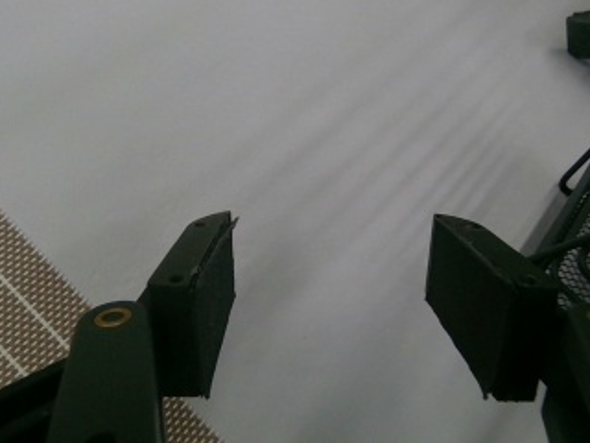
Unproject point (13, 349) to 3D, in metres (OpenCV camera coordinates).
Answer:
(-0.085, 0.039, 0.120)

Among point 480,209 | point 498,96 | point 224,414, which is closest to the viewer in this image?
point 224,414

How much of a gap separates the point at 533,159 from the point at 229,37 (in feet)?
0.475

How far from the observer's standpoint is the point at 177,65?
15.9 centimetres

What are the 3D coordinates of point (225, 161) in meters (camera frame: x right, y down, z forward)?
(-0.026, -0.023, 0.151)

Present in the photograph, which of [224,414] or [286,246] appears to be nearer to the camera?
[224,414]

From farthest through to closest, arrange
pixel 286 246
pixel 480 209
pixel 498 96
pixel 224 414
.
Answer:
pixel 498 96
pixel 480 209
pixel 286 246
pixel 224 414

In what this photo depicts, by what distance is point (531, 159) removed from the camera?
0.589 feet

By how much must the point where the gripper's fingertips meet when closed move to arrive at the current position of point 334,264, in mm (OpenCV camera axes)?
(4, 8, 34)

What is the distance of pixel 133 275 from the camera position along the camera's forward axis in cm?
13.3

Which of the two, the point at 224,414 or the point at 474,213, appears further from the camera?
the point at 474,213

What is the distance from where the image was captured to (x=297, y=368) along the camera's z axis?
134mm

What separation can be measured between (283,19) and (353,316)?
0.130 m

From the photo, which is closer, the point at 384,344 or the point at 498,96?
the point at 384,344

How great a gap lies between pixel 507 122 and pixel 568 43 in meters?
0.060

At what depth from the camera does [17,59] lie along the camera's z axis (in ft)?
0.485

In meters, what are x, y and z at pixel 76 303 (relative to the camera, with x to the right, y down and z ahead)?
(-0.069, 0.026, 0.127)

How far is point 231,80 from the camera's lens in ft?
0.532

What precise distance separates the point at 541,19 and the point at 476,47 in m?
0.048

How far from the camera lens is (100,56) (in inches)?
6.08

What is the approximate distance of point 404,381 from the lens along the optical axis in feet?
0.459

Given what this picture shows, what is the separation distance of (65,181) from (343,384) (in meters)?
0.118

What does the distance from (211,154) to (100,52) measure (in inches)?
2.35

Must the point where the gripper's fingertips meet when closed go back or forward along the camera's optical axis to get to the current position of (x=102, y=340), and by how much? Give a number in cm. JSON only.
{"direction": "back", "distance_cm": 5.1}

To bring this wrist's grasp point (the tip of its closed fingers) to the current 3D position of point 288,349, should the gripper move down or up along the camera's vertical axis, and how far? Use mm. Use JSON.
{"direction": "down", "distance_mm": 36}

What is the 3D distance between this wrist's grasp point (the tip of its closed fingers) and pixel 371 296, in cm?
4.3

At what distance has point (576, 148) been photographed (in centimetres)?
18.6
